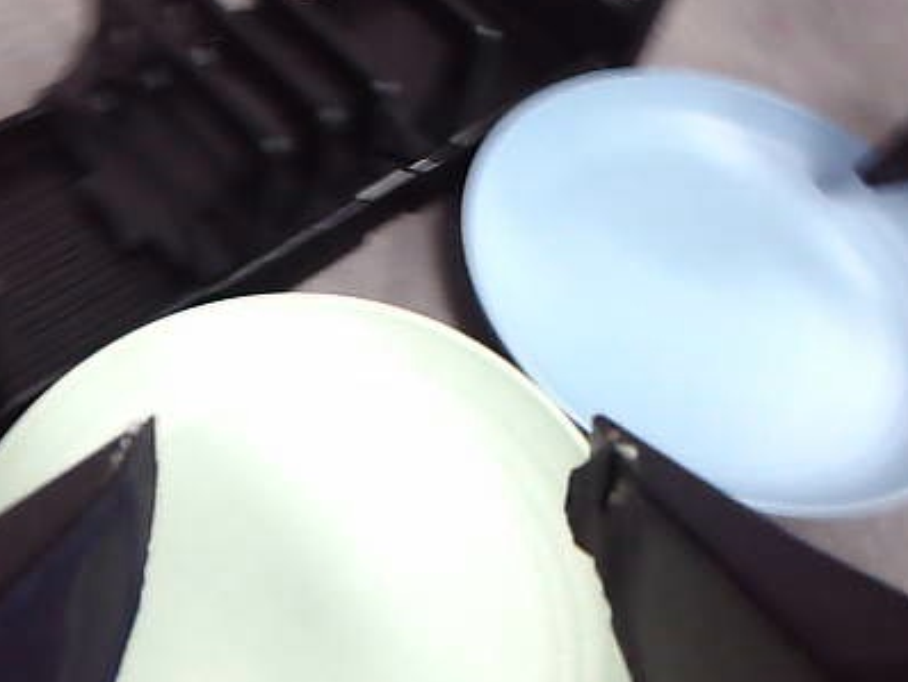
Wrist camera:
Q: Swinging the camera right or left: which one points it more away from the blue plate at (735, 286)?
A: left
Q: If this picture were projected onto a screen, which side would the rack at (103, 188) be on for the audience in front: right or left?
A: left
